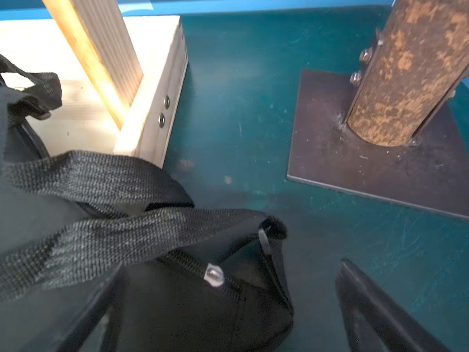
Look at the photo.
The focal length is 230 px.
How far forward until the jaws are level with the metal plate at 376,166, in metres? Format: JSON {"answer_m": 0.11}
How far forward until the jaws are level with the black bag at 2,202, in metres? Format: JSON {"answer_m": 0.03}
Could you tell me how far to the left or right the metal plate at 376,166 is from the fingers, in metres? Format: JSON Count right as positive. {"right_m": 0.13}
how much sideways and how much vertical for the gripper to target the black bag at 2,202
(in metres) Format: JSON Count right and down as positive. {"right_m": -0.12, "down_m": -0.01}
